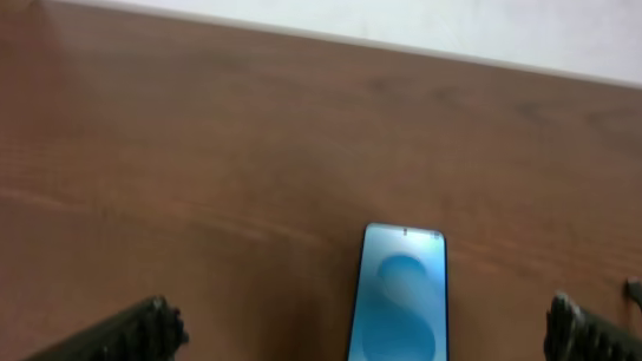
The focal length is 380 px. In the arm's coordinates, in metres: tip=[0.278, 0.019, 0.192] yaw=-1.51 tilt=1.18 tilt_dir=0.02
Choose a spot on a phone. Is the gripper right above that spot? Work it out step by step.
Phone: pixel (399, 327)
Where the gripper would land: below the image
Gap right in the image ~ 0.046 m
Gap up in the image ~ 0.075 m
Image right, in the arm's axes = (cos(yaw), sin(yaw)) = (cos(-1.51), sin(-1.51)) = (0.061, -0.998)
Image up, in the arm's axes = (-sin(yaw), cos(yaw)) = (0.998, 0.061)
Move = gap right * image right + gap up * image up = 0.046 * (0.061, -0.998) + 0.075 * (0.998, 0.061) = (0.078, -0.041) m
New position = tip + move = (0.278, 0.019) + (0.078, -0.041) = (0.356, -0.022) m
Length of the move = sqrt(0.078**2 + (-0.041)**2) = 0.088 m
Lined up (within 0.02 m)? 0.088 >= 0.02, so no
